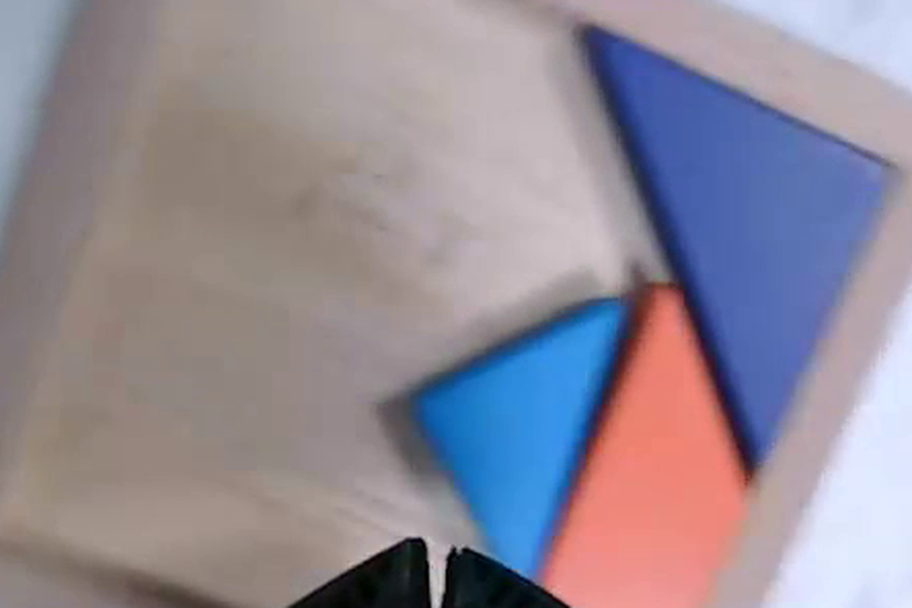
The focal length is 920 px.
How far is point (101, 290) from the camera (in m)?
0.130
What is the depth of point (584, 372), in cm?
13.3
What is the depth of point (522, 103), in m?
0.132
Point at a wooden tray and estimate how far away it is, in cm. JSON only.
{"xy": [327, 165], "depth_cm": 13.1}
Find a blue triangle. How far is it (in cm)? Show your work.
Location: (506, 422)
Endpoints: (430, 386), (583, 441)
Apparent size = √((583 − 430)² + (441 − 386)²) = 163 px
Actual size ≈ 2.3 cm
Distance from the camera = focal length × actual size ÷ apparent size = 920 × 2.3 ÷ 163 = 13.0 cm
